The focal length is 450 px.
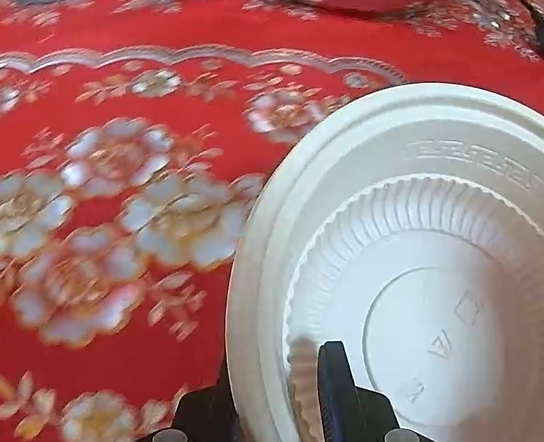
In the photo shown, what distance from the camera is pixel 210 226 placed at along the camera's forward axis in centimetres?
20.7

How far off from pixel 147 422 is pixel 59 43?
26.7 centimetres

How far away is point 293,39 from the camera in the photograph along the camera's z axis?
30.0 centimetres

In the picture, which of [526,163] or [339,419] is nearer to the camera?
[339,419]

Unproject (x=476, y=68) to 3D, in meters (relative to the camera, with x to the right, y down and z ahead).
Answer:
(0.155, -0.118, 0.307)

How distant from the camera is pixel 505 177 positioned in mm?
148

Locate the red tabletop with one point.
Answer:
[30,208]

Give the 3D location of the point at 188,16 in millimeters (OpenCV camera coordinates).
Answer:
(-63, -153, 311)

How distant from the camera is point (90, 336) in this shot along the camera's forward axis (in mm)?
173

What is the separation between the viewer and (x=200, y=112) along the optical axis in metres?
0.250

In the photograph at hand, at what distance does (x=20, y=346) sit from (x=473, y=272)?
0.185 meters

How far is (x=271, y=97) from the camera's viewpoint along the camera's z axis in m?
0.262

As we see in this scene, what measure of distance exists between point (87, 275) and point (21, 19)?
26.0cm

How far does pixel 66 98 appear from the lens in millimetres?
252

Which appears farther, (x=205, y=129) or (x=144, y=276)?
(x=205, y=129)

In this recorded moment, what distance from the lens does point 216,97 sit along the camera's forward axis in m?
0.259

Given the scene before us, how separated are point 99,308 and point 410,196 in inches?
5.21

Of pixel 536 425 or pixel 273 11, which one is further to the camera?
pixel 273 11
